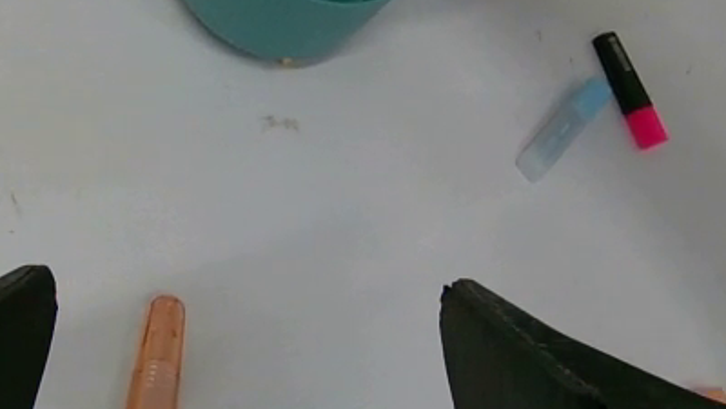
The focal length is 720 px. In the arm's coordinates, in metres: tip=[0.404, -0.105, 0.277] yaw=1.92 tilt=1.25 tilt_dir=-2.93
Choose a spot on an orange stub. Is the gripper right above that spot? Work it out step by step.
Orange stub: pixel (153, 397)
Spot straight below the gripper: (74, 390)
Error right in the image ≈ 0.041 m
Error up in the image ≈ -0.002 m
Image right, in the arm's axes = (cos(yaw), sin(yaw)) = (cos(1.92), sin(1.92)) = (-0.342, 0.940)
Image up, in the arm's axes = (-sin(yaw), cos(yaw)) = (-0.940, -0.342)
Move = error right * image right + error up * image up = 0.041 * (-0.342, 0.940) + (-0.002) * (-0.940, -0.342) = (-0.012, 0.039) m
Target = tip + move = (0.404, -0.105) + (-0.012, 0.039) = (0.392, -0.066) m
Distance to move = sqrt((-0.012)^2 + 0.039^2) = 0.041 m
Lined up (within 0.02 m)? 0.041 >= 0.02, so no
